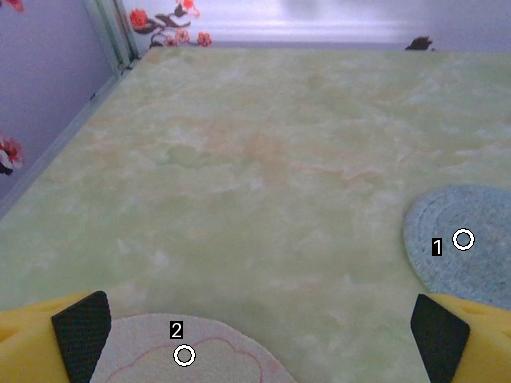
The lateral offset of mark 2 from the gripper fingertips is 38 mm left.
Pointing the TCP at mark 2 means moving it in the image down.
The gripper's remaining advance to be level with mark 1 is 88 mm.
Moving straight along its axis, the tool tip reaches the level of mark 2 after 29 mm.
